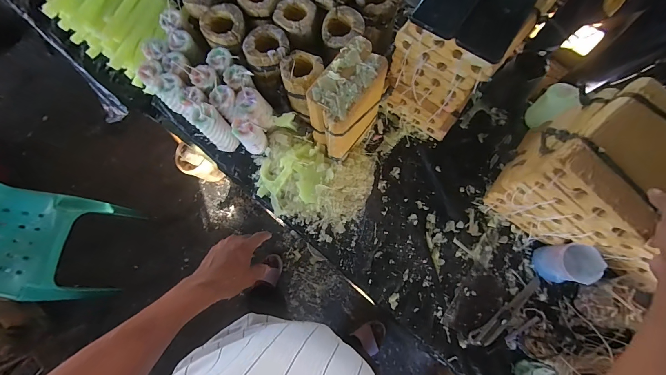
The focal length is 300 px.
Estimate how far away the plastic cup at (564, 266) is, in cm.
62.0
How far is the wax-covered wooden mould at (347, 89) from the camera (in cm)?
64.7
